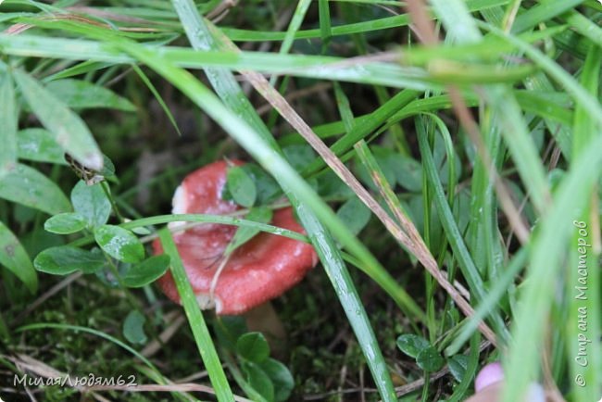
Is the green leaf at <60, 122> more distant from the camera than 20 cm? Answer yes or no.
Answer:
Yes.
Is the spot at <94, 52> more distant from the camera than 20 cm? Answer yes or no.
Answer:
Yes.
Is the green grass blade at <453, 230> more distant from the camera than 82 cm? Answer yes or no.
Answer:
No.
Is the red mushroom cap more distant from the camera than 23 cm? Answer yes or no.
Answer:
Yes.
